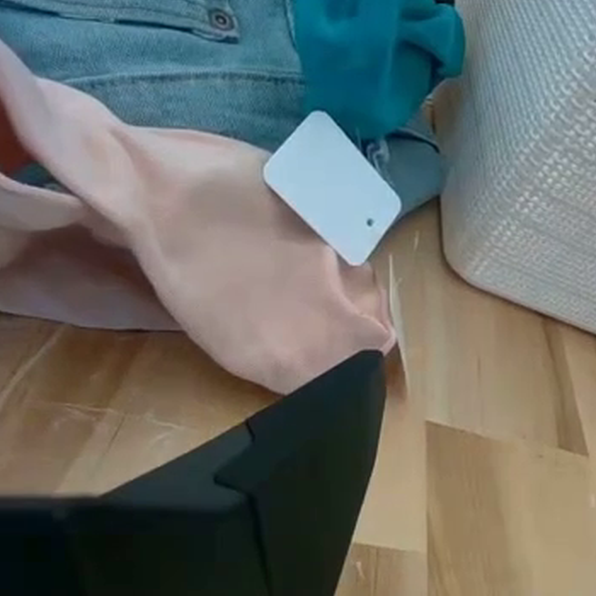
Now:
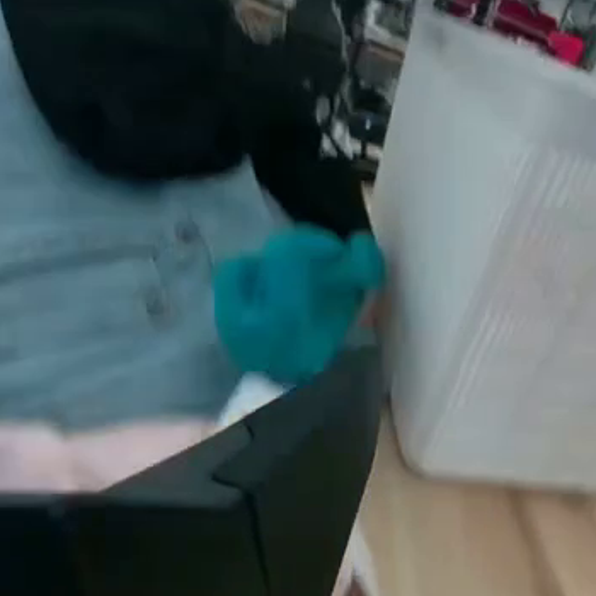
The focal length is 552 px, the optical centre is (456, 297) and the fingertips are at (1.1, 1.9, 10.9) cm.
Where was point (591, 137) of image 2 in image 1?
out of view
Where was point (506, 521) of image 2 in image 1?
[537, 346]
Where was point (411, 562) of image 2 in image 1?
[443, 359]
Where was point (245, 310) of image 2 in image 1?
[332, 23]
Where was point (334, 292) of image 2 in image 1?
[415, 53]
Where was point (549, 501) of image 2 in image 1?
[580, 339]
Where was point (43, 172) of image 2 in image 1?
out of view
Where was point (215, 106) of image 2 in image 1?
out of view
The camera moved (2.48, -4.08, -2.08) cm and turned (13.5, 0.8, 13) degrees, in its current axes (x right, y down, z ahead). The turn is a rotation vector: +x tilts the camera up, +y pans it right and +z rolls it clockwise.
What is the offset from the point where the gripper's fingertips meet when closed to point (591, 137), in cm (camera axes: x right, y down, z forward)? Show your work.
Same point in image 1: out of view, so can't triangulate
Depth ≈ 21.5 cm
Right of the camera = (x - centre x) * depth / focal length = (591 - 456) * 21.5 / 552 = 5.3 cm
Down from the camera = (y - centre y) * depth / focal length = (137 - 297) * 21.5 / 552 = -6.2 cm
From the fingertips = (right, down, depth) - fingertips = (5.3, -6.2, 21.5) - (1.1, 1.9, 10.9) = (4.2, -8.1, 10.6) cm
Is that point where the fingertips would close? no
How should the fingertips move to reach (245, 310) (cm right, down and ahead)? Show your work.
Same point in image 1: (332, 23)
Lens distortion: small
With the camera's turn undone = (332, 23) rotated by (-13.5, -0.8, -13) degrees = (293, 201)
Disparity in y = 201 - 310 = -109 px
Pixels from centre = 201 - 297 = -96 px
Depth = (focal length * move down - pixels from centre * move ahead) / disparity = (552 * (-4.08) - (-96) * (-2.08)) / (-109) = (-2252.16 - 199.68) / (-109) = -2451.84 / (-109) = 22.5 cm
Right of the camera = (x - centre x) * depth / focal length = (245 - 456) * 22.5 / 552 = -8.6 cm
Down from the camera = (y - centre y) * depth / focal length = (310 - 297) * 22.5 / 552 = 0.5 cm
From the fingertips = (right, down, depth) - fingertips = (-8.6, 0.5, 22.5) - (1.1, 1.9, 10.9) = (-9.7, -1.4, 11.6) cm
Is that point where the fingertips would close? no
